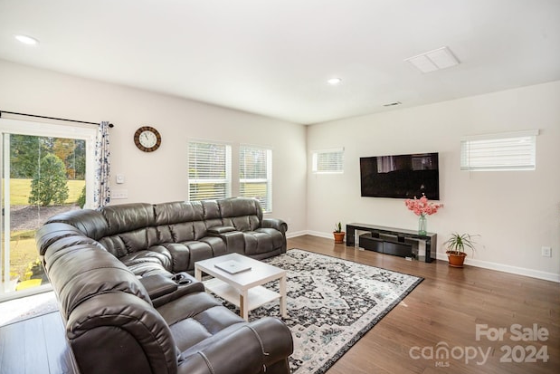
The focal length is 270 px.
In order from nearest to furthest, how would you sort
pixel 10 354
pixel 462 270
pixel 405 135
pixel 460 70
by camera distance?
pixel 10 354 < pixel 460 70 < pixel 462 270 < pixel 405 135

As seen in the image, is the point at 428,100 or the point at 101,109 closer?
the point at 101,109

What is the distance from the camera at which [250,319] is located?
2.61 m

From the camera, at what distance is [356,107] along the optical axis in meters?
4.84

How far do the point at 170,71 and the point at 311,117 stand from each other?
10.3 feet

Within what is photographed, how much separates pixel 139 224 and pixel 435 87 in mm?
4498

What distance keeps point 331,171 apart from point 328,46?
3.76 m

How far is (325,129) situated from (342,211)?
1938mm

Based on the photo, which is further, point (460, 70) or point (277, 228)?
point (277, 228)

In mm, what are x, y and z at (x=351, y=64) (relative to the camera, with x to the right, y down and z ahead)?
(816, -1394, 3034)

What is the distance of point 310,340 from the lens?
7.43 feet

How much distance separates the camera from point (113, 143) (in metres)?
3.75

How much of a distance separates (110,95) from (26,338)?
2970 mm

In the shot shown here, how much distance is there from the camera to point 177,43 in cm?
259

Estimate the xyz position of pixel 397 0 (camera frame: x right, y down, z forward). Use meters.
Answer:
(0.87, -1.37, 1.96)

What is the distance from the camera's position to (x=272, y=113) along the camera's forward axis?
5375mm

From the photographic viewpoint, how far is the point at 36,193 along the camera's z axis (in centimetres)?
325

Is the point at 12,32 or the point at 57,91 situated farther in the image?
the point at 57,91

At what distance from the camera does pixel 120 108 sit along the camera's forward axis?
380 centimetres

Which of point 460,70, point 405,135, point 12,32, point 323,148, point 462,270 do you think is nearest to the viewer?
point 12,32

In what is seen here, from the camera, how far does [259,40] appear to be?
2.50 metres

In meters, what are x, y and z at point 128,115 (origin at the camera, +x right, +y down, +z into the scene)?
(-2.20, -1.04, 3.88)

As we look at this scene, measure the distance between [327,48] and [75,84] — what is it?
3177mm
